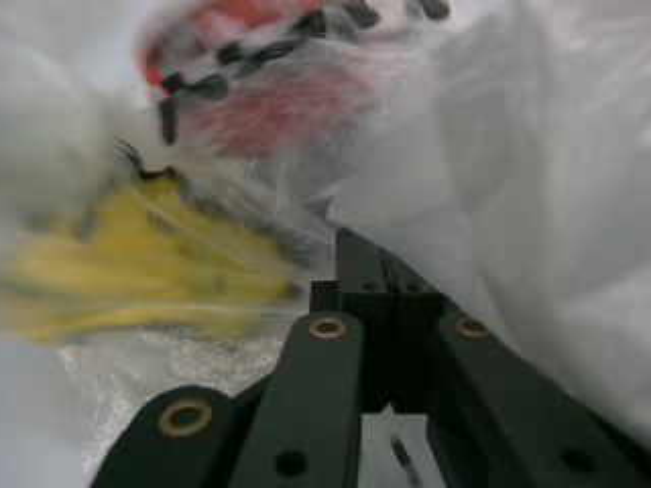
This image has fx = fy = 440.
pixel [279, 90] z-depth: 14.3 centimeters.
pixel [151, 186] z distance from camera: 15.9 centimeters.
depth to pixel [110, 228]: 15.8 centimeters.
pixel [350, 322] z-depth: 7.3 centimeters.
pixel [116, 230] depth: 15.8 centimeters.
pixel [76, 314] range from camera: 14.4 centimeters.
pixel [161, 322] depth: 13.9 centimeters.
